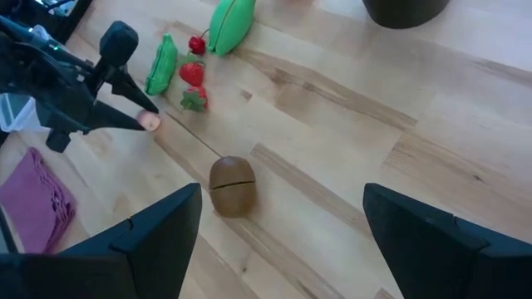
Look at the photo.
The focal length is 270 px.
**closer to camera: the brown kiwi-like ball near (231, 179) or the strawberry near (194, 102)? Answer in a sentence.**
Between the brown kiwi-like ball near (231, 179) and the strawberry near (194, 102), the one closer to the camera is the brown kiwi-like ball.

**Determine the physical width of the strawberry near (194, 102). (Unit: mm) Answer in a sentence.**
The physical width of the strawberry near (194, 102) comes out to 30 mm.

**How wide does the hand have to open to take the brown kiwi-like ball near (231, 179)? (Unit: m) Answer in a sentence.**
The breadth of the brown kiwi-like ball near (231, 179) is about 0.047 m.

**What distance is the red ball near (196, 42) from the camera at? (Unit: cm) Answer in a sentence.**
In camera coordinates, the red ball near (196, 42) has a depth of 38.2 cm.

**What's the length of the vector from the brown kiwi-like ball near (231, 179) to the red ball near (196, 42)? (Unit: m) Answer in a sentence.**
From the brown kiwi-like ball near (231, 179) to the red ball near (196, 42) it is 0.222 m.

